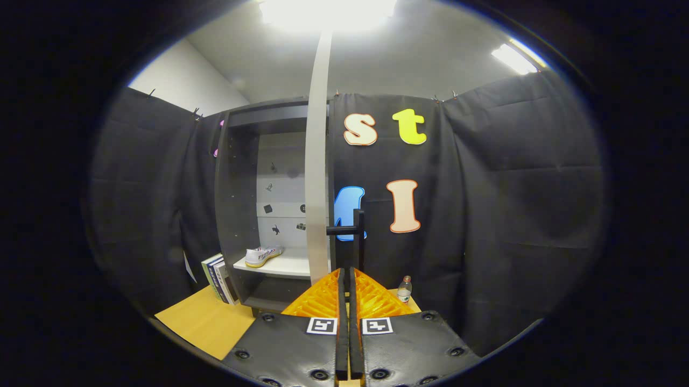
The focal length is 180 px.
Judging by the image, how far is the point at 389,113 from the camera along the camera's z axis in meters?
0.930

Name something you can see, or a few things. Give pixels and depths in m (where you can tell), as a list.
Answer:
- white shoe [262,255]: 0.518 m
- white shelf [285,265]: 0.543 m
- dark shoe cabinet [236,203]: 0.559 m
- yellow table [204,323]
- small plastic bottle [405,289]: 0.636 m
- black handle [355,233]

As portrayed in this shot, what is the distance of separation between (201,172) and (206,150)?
0.183m

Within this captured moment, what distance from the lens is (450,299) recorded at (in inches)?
31.38

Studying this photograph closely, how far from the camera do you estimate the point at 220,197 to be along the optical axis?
17.80 inches

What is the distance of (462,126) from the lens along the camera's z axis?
2.531 feet

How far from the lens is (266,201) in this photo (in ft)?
2.448

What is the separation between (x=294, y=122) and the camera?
1.813ft

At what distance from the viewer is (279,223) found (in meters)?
0.748

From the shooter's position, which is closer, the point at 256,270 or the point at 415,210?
the point at 256,270

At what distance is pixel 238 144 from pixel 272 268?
538 mm

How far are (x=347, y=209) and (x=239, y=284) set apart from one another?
2.114 feet

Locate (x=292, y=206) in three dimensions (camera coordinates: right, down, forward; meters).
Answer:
(-0.251, 0.029, 0.758)

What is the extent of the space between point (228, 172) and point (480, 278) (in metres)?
1.239

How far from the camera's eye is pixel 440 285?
0.831 meters

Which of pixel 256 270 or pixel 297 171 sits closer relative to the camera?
pixel 256 270

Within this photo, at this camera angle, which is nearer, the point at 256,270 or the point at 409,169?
the point at 256,270

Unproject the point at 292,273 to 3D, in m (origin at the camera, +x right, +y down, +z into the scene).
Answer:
(-0.179, 0.263, 0.491)
